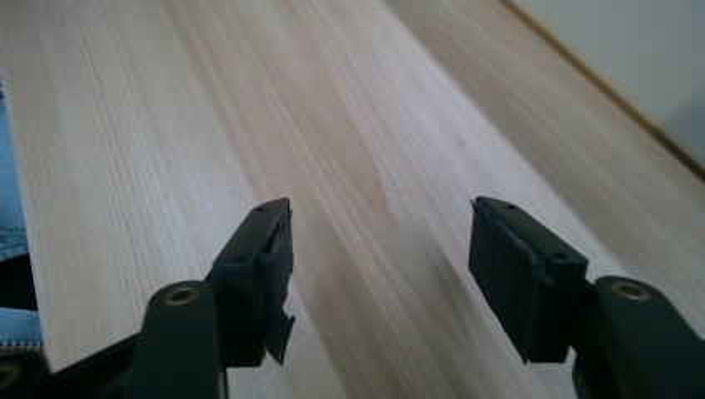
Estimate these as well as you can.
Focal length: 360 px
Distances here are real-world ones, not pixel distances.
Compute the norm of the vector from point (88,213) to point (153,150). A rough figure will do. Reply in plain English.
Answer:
In the real scene, point (88,213) and point (153,150) are separated by 34 millimetres, point to point.
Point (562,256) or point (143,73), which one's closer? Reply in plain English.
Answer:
Comparing how far point (143,73) and point (562,256) are from the camera, the nearer is point (562,256).
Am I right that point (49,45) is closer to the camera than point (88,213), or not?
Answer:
No
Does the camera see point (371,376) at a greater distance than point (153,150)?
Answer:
No
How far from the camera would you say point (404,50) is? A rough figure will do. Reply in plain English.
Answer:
The z-distance from the camera to point (404,50) is 155 millimetres.
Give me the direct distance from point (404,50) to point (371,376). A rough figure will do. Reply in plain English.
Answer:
In the real scene, point (404,50) and point (371,376) are separated by 127 millimetres, point to point.
